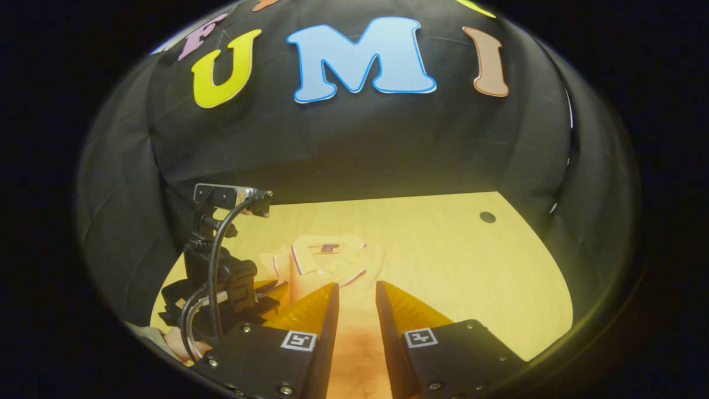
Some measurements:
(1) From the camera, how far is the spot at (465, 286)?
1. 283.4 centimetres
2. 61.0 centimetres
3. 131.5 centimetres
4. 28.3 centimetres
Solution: 4. 28.3 centimetres
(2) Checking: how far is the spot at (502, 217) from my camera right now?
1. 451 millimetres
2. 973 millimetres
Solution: 1. 451 millimetres
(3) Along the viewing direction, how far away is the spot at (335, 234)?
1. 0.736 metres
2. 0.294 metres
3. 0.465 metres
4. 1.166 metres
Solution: 3. 0.465 metres
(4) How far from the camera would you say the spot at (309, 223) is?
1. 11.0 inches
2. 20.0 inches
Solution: 2. 20.0 inches
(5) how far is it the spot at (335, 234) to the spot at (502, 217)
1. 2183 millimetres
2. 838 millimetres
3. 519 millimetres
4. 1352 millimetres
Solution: 3. 519 millimetres
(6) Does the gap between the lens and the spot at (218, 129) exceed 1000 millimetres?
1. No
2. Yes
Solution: 1. No
